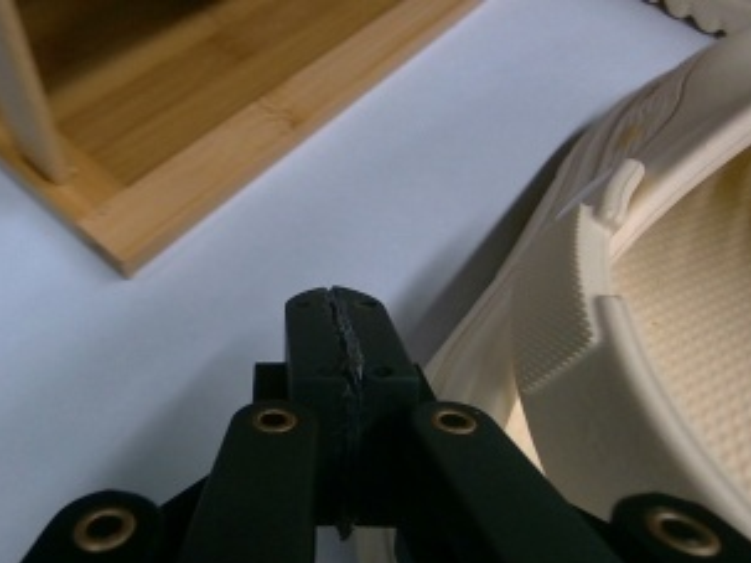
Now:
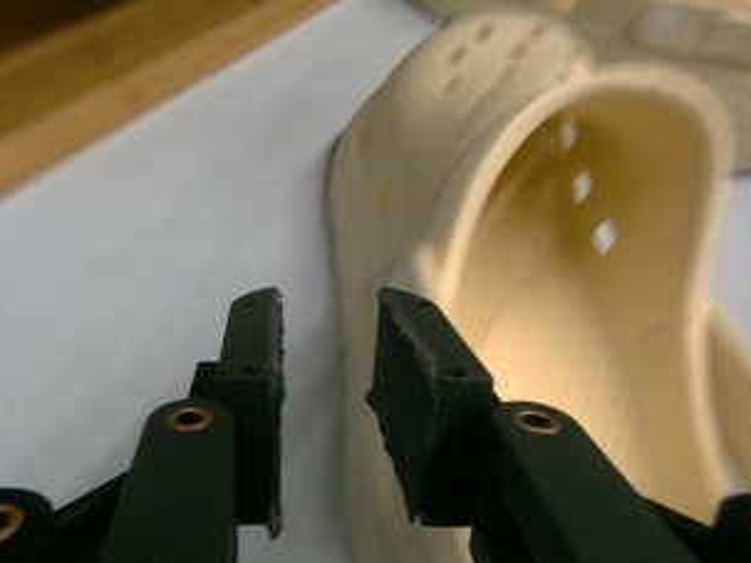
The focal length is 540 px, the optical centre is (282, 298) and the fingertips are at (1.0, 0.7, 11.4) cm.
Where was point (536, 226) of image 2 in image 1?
out of view
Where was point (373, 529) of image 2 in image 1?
out of view
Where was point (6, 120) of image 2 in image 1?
[132, 155]
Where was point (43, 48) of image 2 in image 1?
[165, 44]
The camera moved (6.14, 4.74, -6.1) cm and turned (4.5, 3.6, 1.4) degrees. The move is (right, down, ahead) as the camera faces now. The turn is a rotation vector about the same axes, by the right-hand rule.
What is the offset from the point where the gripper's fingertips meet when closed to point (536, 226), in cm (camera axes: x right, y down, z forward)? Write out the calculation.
In image 1: out of view, so can't triangulate
Depth ≈ 21.3 cm
Right of the camera = (x - centre x) · depth / focal length = (536 - 282) · 21.3 / 540 = 10.0 cm
Down from the camera = (y - centre y) · depth / focal length = (226 - 298) · 21.3 / 540 = -2.8 cm
Offset = (right, down, depth) - fingertips = (10.0, -2.8, 21.3) - (1.0, 0.7, 11.4) = (9.0, -3.5, 9.9) cm
Between the fingers? no
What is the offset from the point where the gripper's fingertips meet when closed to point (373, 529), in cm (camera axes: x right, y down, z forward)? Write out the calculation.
In image 1: out of view, so can't triangulate
Depth ≈ 14.9 cm
Right of the camera = (x - centre x) · depth / focal length = (373 - 282) · 14.9 / 540 = 2.5 cm
Down from the camera = (y - centre y) · depth / focal length = (529 - 298) · 14.9 / 540 = 6.4 cm
Offset = (right, down, depth) - fingertips = (2.5, 6.4, 14.9) - (1.0, 0.7, 11.4) = (1.5, 5.7, 3.5) cm
Between the fingers? no
